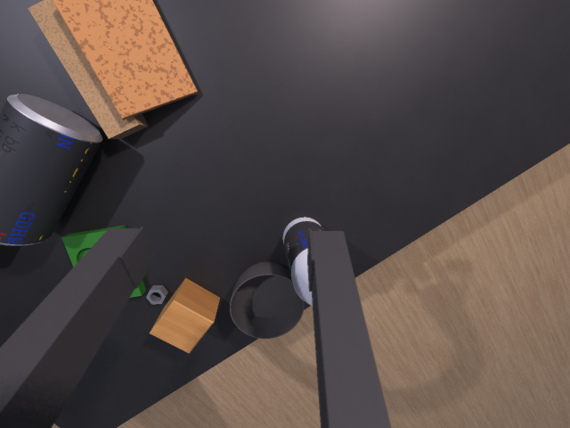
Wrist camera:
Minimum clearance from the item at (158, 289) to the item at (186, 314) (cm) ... 0.5 centimetres
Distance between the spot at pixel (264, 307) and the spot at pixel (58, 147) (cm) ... 25.9 centimetres
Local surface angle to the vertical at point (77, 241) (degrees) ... 89°
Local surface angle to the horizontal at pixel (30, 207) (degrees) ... 44°
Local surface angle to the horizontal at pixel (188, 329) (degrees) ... 0°
